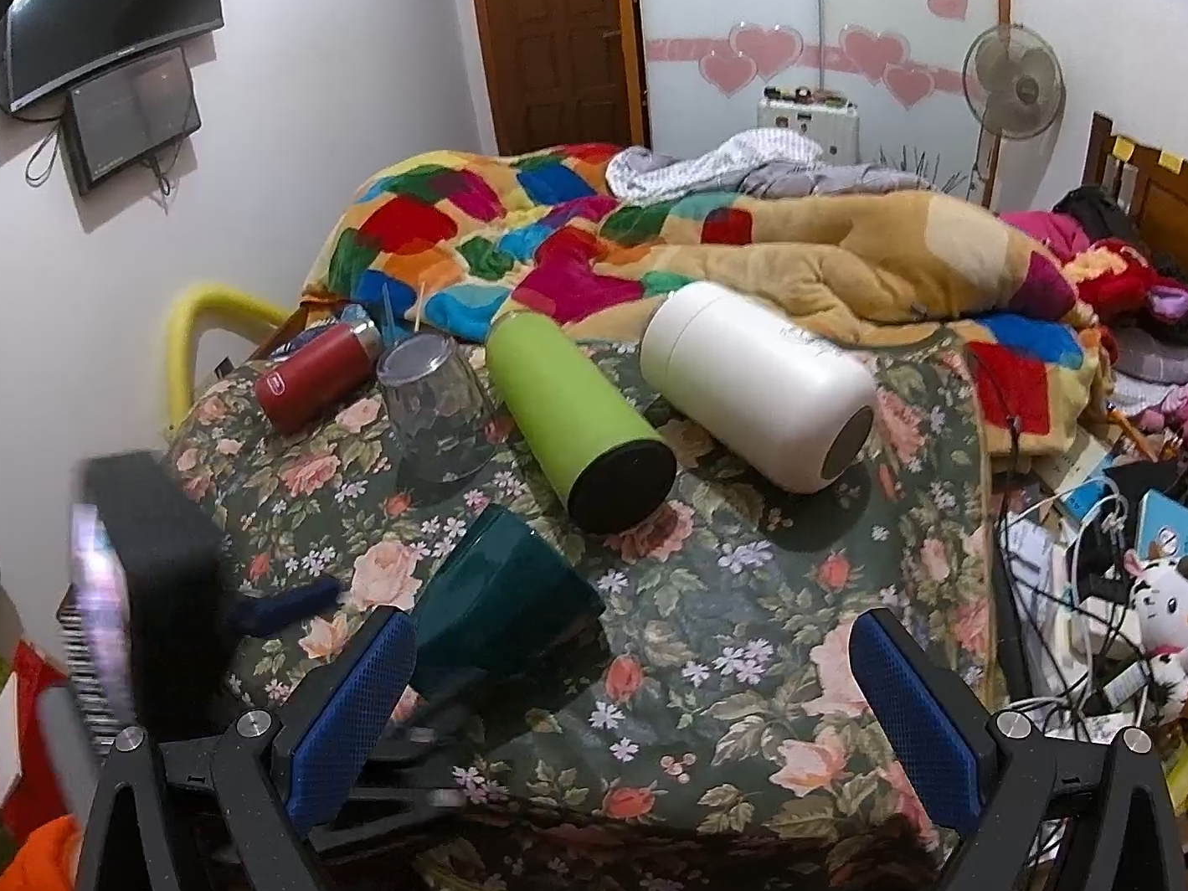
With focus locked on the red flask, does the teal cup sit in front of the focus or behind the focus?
In front of the focus.

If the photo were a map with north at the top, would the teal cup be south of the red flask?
Yes.

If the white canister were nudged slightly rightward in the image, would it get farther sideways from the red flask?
Yes.

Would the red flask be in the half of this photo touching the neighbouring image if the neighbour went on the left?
Yes.

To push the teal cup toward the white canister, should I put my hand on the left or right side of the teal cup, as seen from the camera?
Left.

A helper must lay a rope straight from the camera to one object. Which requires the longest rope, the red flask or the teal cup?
The red flask.

